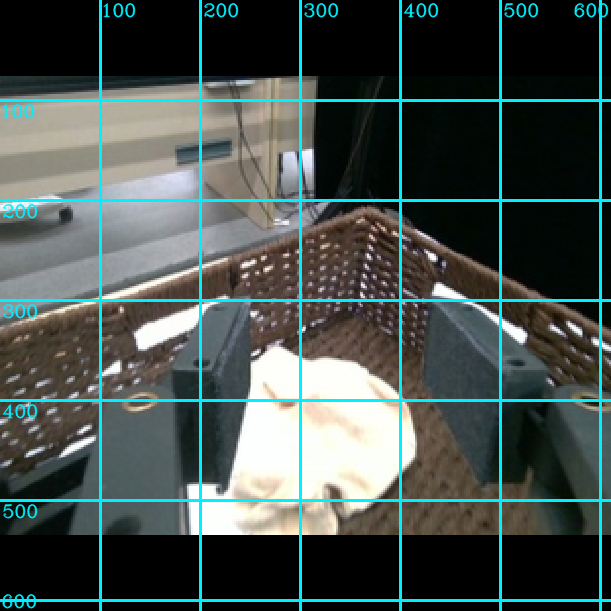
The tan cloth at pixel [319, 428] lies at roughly 28.6 centimetres from the camera.
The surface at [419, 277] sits 36.0 centimetres from the camera.
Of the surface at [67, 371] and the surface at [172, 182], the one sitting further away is the surface at [172, 182].
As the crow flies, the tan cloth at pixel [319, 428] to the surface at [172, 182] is 208.0 centimetres.
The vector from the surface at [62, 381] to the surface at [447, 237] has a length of 144.1 centimetres.
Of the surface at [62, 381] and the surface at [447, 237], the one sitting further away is the surface at [447, 237].
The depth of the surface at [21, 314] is 126.5 centimetres.
